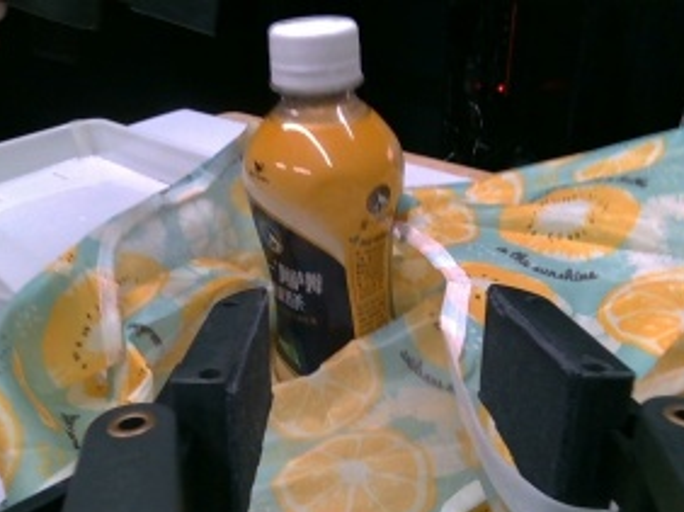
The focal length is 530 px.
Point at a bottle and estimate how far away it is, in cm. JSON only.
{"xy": [321, 161], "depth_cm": 17.6}
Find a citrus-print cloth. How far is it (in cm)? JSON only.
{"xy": [605, 229], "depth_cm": 19.7}
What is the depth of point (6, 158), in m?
0.529
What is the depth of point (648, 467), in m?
0.062
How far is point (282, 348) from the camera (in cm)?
23.4
